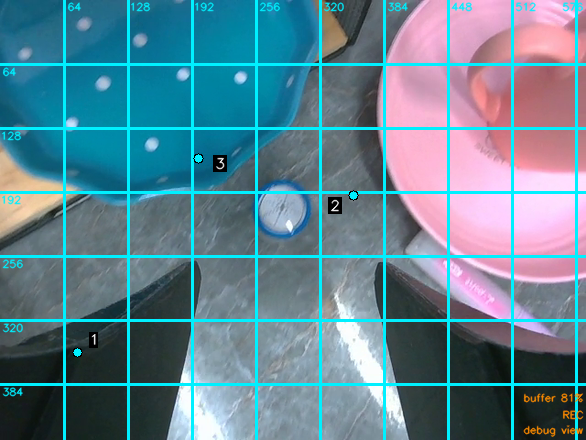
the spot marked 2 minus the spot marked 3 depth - 3cm
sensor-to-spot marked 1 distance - 7cm
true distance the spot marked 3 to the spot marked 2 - 10cm
